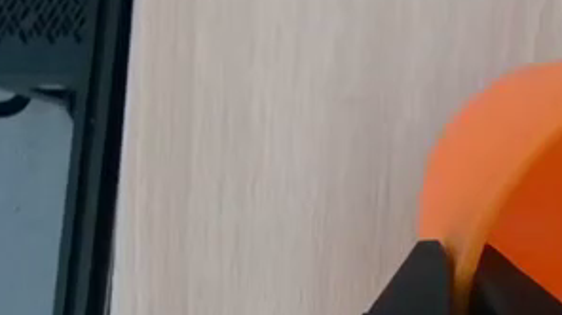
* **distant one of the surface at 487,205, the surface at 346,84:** The surface at 346,84
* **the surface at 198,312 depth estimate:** 8 in
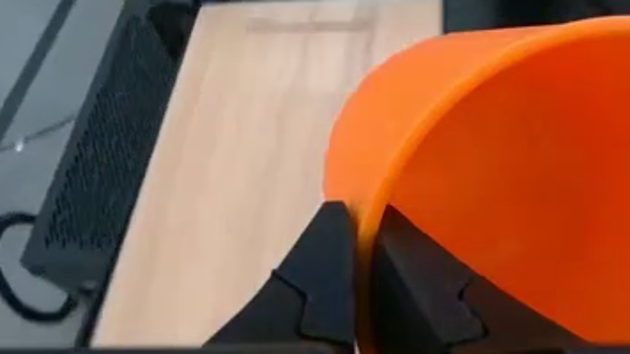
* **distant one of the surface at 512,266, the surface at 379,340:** The surface at 512,266
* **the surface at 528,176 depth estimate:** 6 in
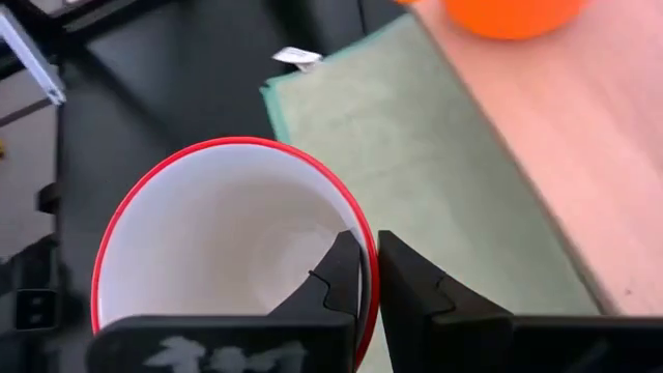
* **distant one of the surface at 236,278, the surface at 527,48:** The surface at 527,48
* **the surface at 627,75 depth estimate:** 7 in
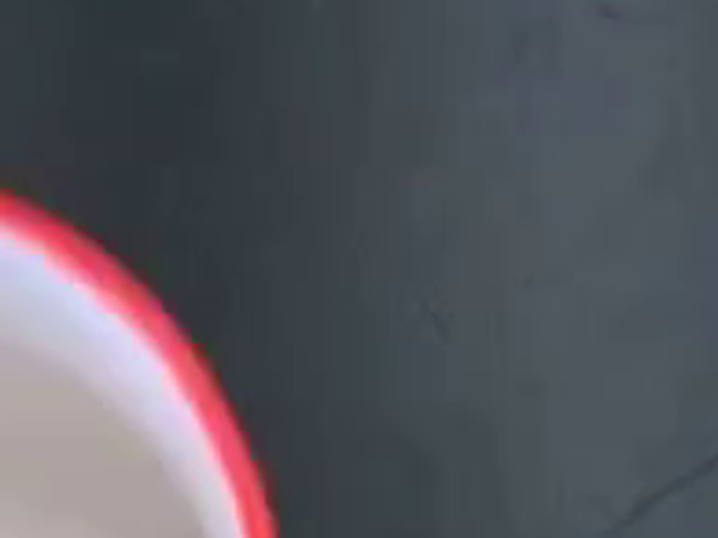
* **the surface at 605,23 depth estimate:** 9 in
